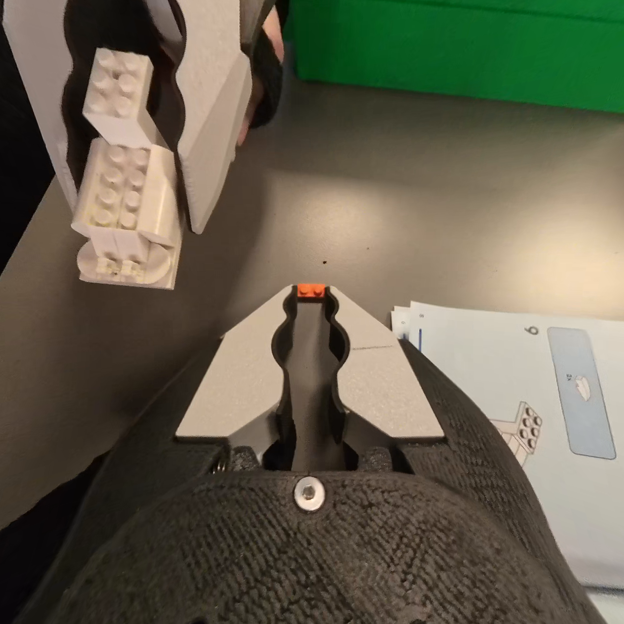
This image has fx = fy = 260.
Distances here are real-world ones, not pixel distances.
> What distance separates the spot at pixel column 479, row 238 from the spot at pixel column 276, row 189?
About 5.4 in.
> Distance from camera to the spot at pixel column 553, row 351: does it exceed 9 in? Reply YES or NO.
NO
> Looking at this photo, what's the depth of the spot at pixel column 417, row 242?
I'd say 6.6 in.
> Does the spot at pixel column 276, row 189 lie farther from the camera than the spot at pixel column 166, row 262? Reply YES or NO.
YES
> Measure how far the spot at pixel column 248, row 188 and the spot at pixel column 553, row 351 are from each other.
Best guess: 8.1 in.
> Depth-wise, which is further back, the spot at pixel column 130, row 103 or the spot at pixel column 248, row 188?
The spot at pixel column 248, row 188 is more distant.
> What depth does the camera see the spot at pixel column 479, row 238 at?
Its depth is about 6.6 in.
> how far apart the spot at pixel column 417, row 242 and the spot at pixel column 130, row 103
The distance is about 6.0 in.
